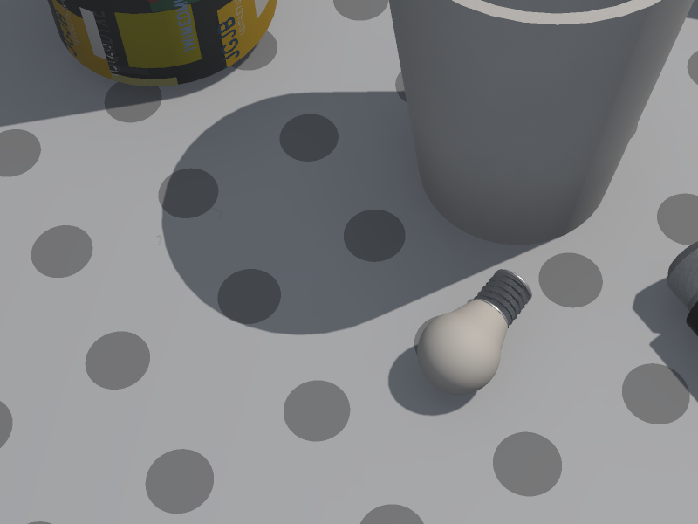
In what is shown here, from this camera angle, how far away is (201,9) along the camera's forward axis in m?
0.366

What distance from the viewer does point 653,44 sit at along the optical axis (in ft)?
0.943

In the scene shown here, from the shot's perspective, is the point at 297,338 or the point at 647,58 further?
the point at 297,338

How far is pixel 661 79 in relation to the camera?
1.284 feet

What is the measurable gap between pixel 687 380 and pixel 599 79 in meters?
0.093

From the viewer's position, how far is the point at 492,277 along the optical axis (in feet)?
1.125

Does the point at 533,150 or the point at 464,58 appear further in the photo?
the point at 533,150

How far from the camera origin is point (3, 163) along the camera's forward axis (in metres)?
0.384

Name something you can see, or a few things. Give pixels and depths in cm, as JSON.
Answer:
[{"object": "bulb", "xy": [472, 336], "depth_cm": 32.5}]

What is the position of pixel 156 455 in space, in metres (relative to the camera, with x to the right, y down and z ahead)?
(-0.049, 0.049, 0.334)

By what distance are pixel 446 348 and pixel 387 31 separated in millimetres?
124

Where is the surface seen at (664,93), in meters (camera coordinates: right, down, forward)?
(0.094, -0.050, 0.389)

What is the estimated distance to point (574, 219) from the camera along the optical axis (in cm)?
35.8

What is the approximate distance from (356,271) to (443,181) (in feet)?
0.117

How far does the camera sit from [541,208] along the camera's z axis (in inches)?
13.51

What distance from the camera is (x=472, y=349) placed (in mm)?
324

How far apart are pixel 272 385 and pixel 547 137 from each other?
9.7 cm

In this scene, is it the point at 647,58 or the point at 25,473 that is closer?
the point at 647,58
